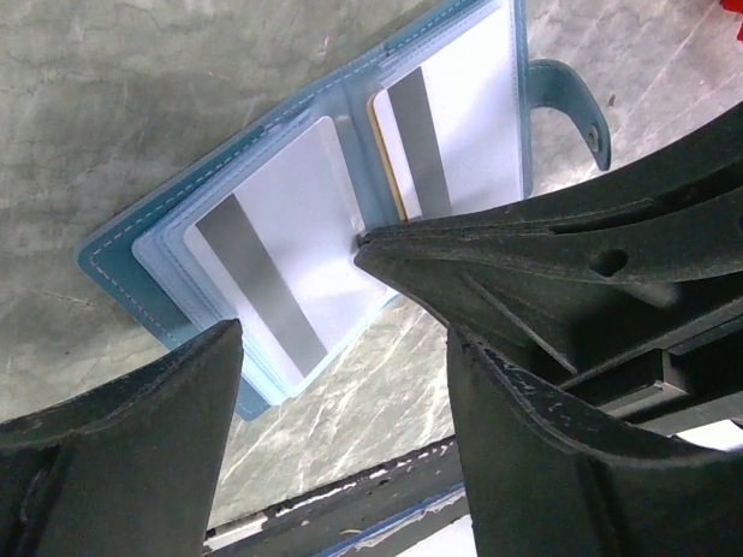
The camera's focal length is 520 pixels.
What's the lateral misalignment of the blue card holder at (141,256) relative to the jaws?
a) 5.1 centimetres to the right
b) 5.1 centimetres to the left
b
